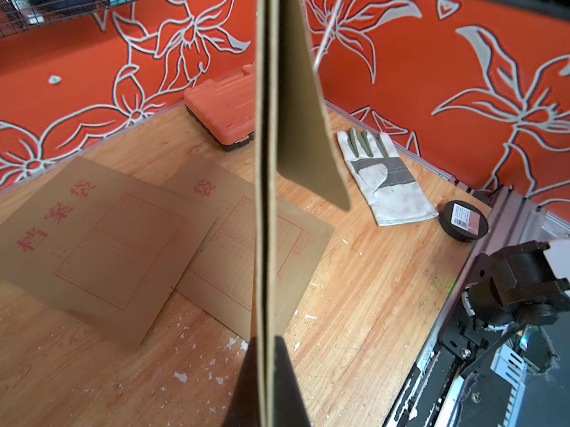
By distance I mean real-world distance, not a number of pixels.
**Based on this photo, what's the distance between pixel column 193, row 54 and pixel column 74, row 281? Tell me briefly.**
About 553 millimetres.

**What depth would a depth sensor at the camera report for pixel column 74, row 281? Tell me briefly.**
I'd say 400 millimetres.

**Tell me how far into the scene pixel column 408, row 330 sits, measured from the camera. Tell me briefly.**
Close to 434 millimetres.

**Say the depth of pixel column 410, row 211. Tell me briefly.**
Estimated at 553 millimetres.

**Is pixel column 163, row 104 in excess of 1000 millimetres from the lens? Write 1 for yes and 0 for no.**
0

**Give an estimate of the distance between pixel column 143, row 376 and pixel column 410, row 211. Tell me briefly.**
That's roughly 531 millimetres.

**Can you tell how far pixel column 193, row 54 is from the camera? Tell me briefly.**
Approximately 646 millimetres.

